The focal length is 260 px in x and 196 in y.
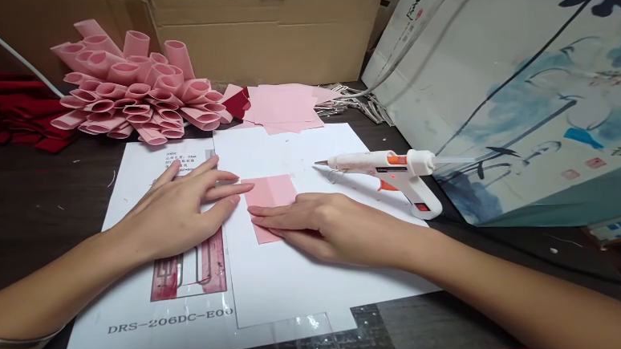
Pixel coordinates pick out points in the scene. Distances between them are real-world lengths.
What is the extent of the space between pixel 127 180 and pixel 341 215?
0.799 ft

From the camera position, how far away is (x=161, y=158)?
30.0 cm

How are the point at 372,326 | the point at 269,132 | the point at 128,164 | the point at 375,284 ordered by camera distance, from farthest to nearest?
the point at 269,132 > the point at 128,164 > the point at 375,284 > the point at 372,326

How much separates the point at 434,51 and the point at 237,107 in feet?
0.910

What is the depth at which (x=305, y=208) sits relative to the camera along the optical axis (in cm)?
23.3

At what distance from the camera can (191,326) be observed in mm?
190

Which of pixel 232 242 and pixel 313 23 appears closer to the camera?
pixel 232 242

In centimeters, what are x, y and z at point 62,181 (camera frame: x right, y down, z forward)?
(-28.1, 1.1, 24.8)

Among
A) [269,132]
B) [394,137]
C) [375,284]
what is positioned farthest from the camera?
[394,137]

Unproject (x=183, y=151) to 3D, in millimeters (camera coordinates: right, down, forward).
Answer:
(-168, -39, 314)

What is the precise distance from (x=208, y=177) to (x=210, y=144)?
119 millimetres

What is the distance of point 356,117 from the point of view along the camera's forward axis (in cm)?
43.7

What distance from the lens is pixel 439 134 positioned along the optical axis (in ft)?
1.131

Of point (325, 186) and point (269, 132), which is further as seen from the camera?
point (269, 132)

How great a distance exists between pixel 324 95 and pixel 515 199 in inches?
11.73

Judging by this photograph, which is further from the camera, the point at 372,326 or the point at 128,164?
the point at 128,164

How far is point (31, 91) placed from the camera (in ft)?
0.935

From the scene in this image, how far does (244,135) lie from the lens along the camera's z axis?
1.147 ft

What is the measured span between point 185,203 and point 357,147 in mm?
257

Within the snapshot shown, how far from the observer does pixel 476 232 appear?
312 millimetres

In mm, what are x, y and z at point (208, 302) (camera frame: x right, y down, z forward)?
(-83, 139, 203)

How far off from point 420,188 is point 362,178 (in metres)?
0.074

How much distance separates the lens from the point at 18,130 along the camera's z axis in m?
0.269
